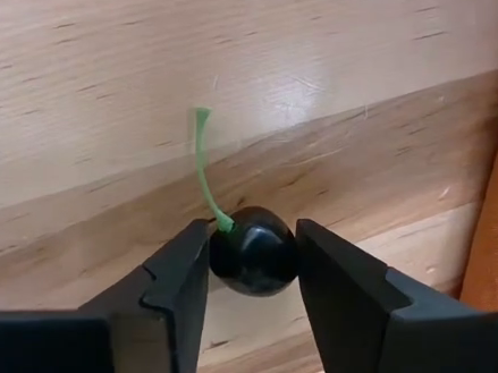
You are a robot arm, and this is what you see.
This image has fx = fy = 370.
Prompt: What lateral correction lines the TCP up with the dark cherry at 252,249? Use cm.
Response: 0.3 left

